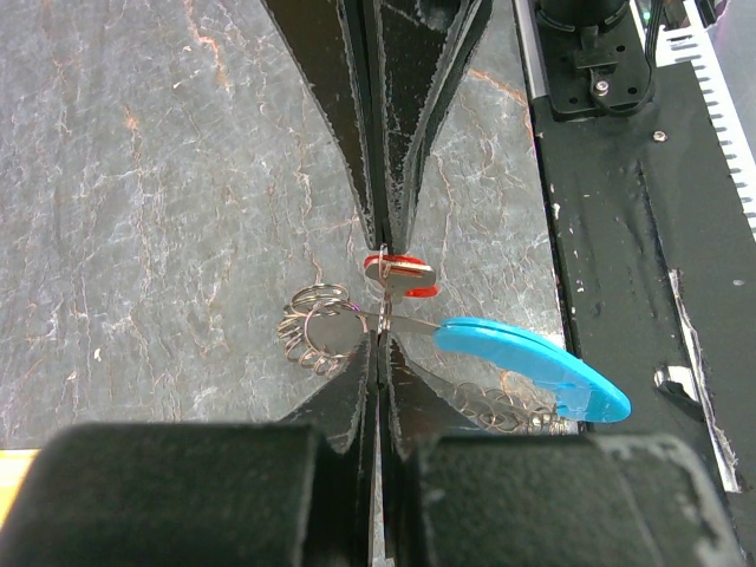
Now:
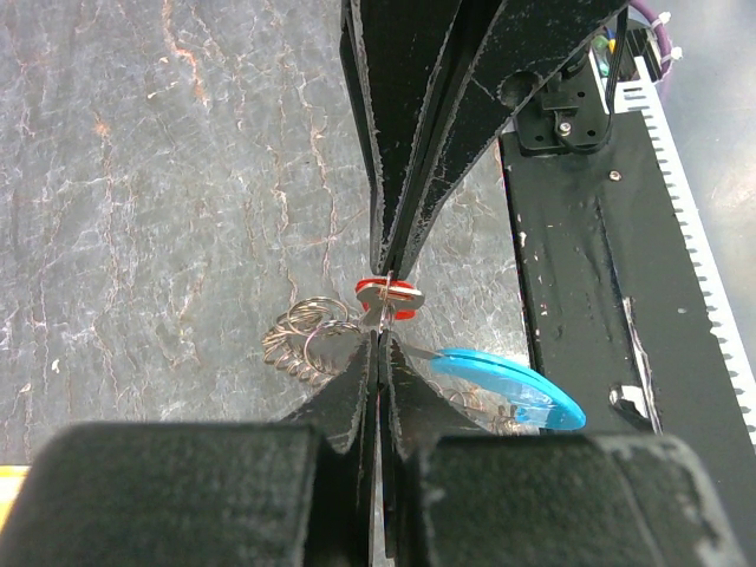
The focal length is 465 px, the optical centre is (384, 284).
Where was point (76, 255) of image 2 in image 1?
[112, 247]
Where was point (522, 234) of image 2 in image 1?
[556, 206]
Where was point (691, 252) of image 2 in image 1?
[749, 216]
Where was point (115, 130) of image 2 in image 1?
[143, 122]
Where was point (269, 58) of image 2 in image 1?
hidden
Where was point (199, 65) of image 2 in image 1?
[220, 51]
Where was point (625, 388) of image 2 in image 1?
[672, 368]
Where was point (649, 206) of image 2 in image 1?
[699, 167]
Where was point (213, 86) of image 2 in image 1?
[235, 71]
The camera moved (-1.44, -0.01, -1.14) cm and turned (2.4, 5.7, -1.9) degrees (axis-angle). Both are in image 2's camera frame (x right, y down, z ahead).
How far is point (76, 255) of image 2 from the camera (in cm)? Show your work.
Match in image 1: (112, 247)
Lens distortion: small
With the camera's turn undone = (112, 247) rotated by (-2.4, -5.7, 1.9) degrees = (48, 254)
Shift in x = 48 − 76 = -28 px
Pixels from centre = 48 − 384 = -336 px
Depth = (focal length × move right − pixels from centre × move ahead) ÷ shift = (465 × (-1.44) − (-336) × (-1.14)) ÷ (-28) = (-669.6 − 383.04) ÷ (-28) = -1052.64 ÷ (-28) = 37.6 cm
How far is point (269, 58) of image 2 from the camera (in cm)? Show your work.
Match in image 1: hidden, so can't triangulate
Estimated depth ≈ 45.0 cm
